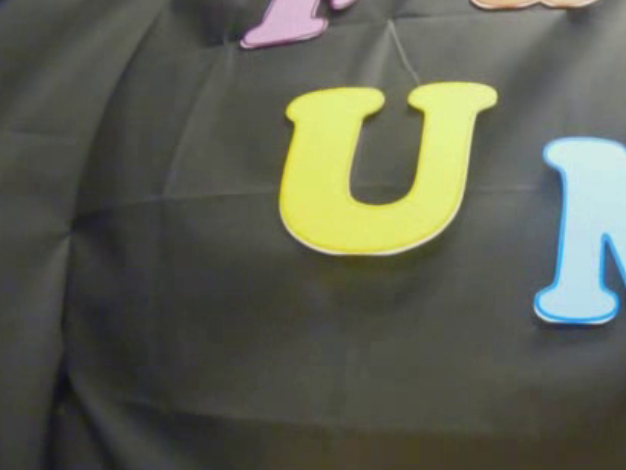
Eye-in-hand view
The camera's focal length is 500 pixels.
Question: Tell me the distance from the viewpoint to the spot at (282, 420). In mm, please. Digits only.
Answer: 776

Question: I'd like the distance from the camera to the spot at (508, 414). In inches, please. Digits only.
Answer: 25

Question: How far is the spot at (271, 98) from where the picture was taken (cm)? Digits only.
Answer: 92

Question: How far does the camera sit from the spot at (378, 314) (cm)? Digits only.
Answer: 74

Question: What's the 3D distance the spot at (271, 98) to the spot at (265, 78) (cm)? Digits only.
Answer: 6

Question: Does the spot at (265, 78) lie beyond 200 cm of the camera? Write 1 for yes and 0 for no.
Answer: 0

